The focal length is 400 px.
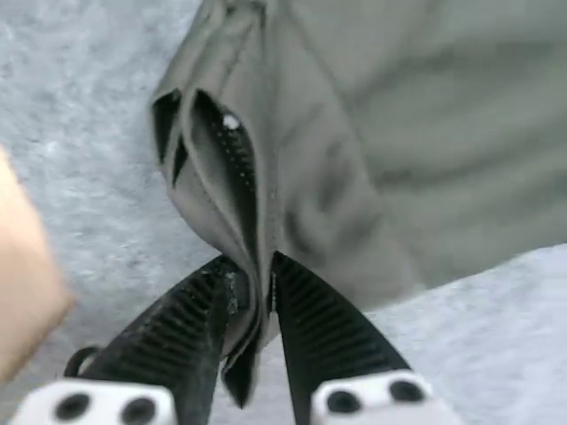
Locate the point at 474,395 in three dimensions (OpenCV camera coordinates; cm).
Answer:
(12.1, 11.6, 24.9)

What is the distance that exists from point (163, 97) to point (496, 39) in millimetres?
118

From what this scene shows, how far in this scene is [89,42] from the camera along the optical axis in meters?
0.114

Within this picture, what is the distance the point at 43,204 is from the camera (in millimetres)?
129

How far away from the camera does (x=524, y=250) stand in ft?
0.619

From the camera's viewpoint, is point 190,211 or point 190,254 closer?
point 190,211

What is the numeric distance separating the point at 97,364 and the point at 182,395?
19 mm

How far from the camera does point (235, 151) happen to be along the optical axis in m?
0.125

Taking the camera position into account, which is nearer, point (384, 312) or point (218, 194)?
point (218, 194)

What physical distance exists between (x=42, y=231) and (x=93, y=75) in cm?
5.4

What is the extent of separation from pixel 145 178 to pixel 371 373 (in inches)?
3.65

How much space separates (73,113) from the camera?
0.120 metres

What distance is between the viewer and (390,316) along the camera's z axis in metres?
0.197

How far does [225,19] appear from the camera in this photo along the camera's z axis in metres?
0.116

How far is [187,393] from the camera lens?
8.1 centimetres

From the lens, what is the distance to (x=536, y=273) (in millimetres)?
215

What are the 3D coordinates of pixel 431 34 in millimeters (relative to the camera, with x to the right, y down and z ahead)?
(51, -58, 136)

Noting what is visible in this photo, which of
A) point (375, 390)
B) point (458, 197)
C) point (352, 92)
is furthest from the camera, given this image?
point (458, 197)

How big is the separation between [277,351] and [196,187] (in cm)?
10.1

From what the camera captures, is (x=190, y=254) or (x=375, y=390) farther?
(x=190, y=254)

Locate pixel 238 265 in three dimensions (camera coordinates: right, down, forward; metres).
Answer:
(-0.012, 0.018, 0.126)

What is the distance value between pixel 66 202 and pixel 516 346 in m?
0.250

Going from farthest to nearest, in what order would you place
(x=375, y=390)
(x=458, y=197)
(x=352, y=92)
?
1. (x=458, y=197)
2. (x=352, y=92)
3. (x=375, y=390)
